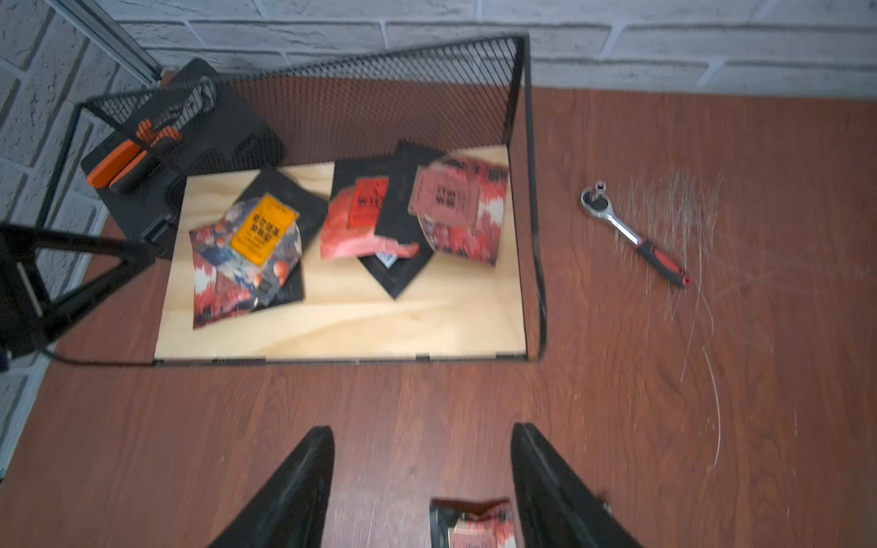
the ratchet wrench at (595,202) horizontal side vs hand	right
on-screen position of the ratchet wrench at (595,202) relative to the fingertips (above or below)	above
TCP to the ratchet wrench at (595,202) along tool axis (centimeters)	32.1
